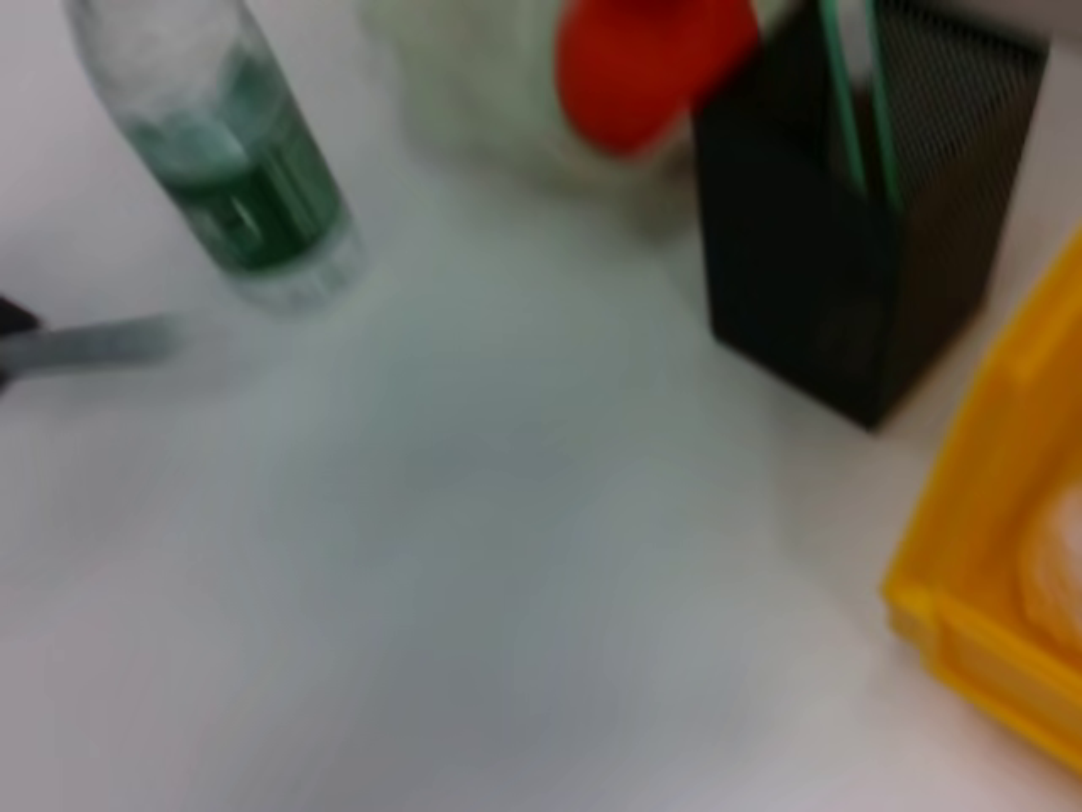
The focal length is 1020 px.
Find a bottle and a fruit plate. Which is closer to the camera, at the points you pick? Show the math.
Bottle: pixel (239, 153), depth ≈ 35.8 cm
Fruit plate: pixel (459, 70), depth ≈ 45.9 cm
Compare the depths: 35.8 < 45.9
Closer to the camera: bottle
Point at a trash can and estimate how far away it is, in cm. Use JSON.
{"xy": [998, 628], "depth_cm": 25.3}
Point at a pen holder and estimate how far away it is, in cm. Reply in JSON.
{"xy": [846, 222], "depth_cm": 28.2}
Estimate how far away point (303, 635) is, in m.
0.354
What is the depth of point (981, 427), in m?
0.235
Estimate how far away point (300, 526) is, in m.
0.376
